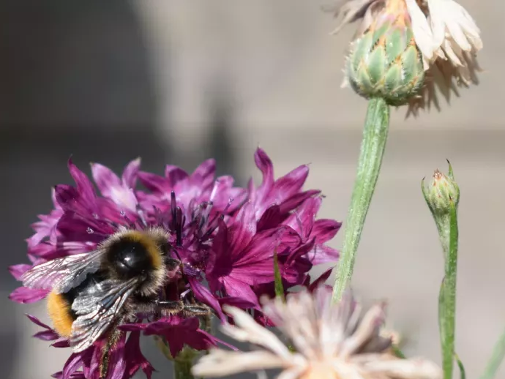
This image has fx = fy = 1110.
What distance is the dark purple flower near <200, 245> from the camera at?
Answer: That's 16.1 cm.
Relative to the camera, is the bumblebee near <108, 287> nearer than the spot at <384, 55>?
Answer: no
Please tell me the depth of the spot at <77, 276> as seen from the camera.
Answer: Depth: 16.9 cm.
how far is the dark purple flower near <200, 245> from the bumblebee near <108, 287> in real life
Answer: I'd say 1.5 cm.
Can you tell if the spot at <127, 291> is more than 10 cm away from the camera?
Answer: yes
